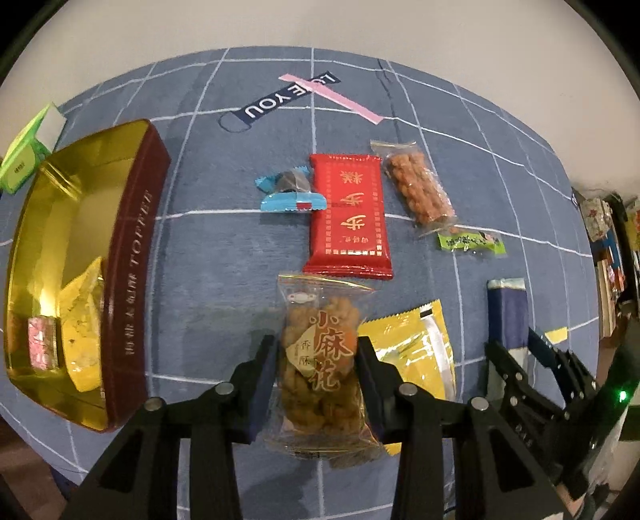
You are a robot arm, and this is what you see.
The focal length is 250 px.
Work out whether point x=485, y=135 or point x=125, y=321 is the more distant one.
point x=485, y=135
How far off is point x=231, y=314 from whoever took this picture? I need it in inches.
6.3 inches
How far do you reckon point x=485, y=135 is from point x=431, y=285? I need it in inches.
10.6 inches
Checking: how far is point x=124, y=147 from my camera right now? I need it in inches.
6.1 inches
